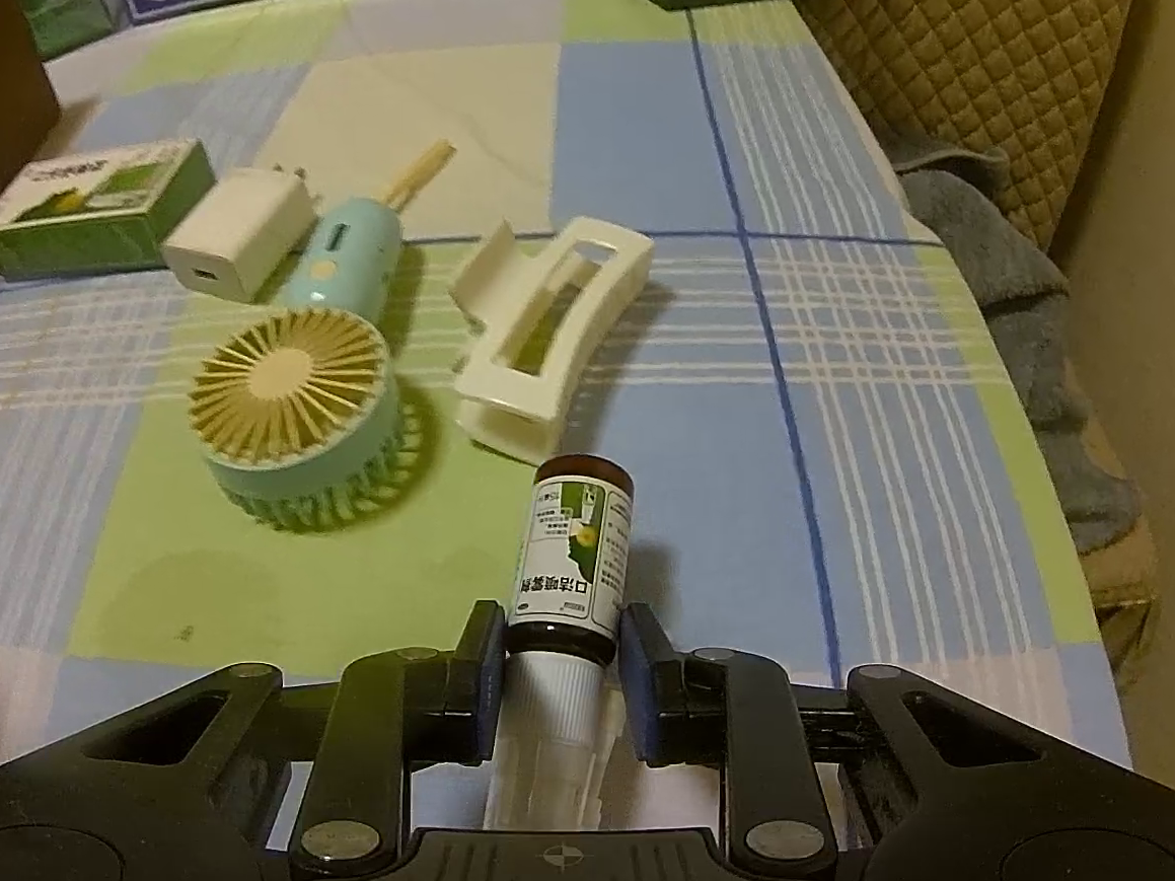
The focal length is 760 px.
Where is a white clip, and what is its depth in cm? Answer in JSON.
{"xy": [504, 289], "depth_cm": 23.2}
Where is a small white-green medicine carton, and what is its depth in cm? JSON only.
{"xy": [98, 212], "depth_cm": 27.0}
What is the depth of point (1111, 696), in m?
0.17
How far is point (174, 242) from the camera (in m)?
0.26
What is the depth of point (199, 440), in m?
0.20
